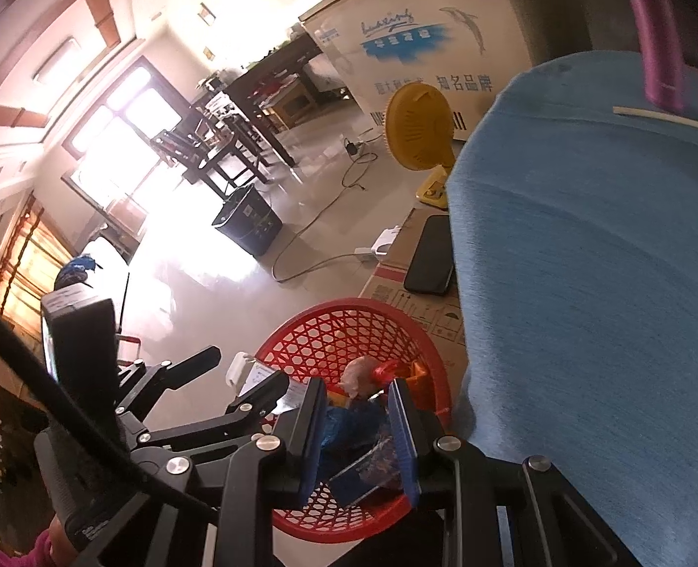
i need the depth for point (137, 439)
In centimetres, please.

roughly 11.1 cm

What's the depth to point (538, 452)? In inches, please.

roughly 4.4 in

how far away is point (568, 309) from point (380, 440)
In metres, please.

roughly 0.233 m

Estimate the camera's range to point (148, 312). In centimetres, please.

roughly 224.5 cm

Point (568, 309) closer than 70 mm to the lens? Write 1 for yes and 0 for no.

0

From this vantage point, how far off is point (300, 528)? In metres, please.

roughly 0.196 m

